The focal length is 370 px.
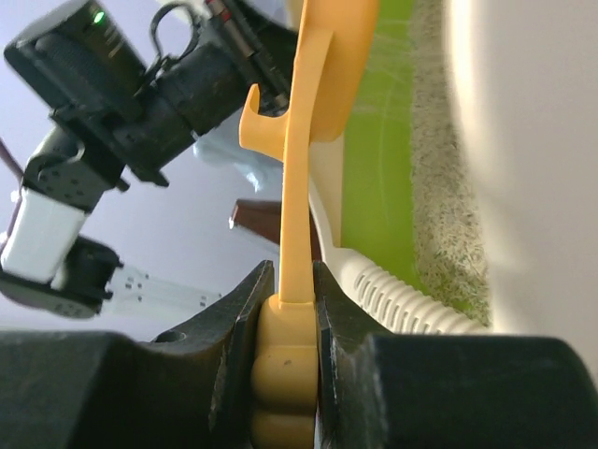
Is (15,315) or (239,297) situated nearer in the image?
(239,297)

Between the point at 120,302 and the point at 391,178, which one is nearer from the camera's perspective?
the point at 391,178

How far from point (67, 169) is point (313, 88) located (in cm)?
23.7

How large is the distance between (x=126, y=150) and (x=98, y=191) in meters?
0.055

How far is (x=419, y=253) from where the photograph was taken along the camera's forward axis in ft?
1.301

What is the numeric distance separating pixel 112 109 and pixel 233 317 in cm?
23.3

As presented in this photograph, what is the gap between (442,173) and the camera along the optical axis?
14.98 inches

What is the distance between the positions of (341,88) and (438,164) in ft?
0.831

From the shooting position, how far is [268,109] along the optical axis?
0.965 ft

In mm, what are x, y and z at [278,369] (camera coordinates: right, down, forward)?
(-7, 36, 90)

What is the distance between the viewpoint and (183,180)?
80.9cm

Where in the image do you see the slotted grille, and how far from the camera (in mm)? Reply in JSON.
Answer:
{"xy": [402, 299], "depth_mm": 268}

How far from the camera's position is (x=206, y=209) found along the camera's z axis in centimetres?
83.3

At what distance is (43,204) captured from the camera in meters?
0.329

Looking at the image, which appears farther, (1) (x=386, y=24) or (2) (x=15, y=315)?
(2) (x=15, y=315)

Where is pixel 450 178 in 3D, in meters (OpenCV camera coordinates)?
(0.145, -0.045, 0.368)

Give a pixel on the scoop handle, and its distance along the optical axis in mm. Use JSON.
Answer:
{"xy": [297, 206], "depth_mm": 124}

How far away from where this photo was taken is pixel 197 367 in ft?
0.174

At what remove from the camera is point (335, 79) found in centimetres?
16.7
